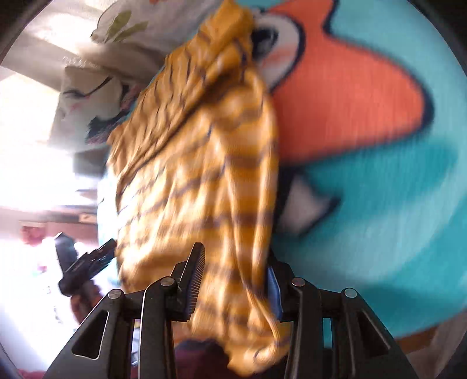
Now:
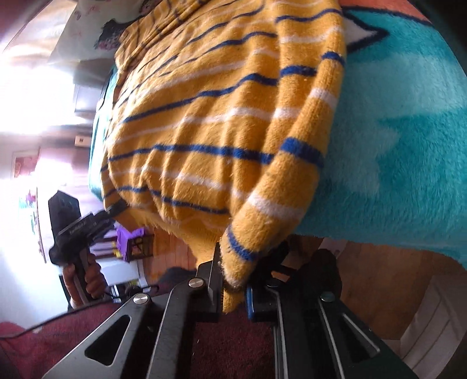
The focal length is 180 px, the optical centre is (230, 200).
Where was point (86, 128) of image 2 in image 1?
[89, 208]
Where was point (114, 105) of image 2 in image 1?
[118, 214]
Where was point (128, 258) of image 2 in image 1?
hidden
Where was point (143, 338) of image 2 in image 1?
on the gripper
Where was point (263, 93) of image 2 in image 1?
[239, 294]
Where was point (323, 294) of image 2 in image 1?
on the gripper
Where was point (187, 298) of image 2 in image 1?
on the gripper
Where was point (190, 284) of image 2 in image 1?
on the gripper
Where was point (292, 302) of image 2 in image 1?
on the gripper
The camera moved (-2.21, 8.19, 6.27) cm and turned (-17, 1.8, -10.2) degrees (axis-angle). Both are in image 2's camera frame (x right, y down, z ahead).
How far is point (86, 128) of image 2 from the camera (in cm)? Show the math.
Same point in image 1: (89, 208)
Lens distortion: too large to triangulate
Depth ≈ 91.5 cm
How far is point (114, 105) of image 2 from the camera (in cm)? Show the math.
Same point in image 1: (118, 214)
Lens distortion: too large to triangulate
Depth ≈ 28.0 cm
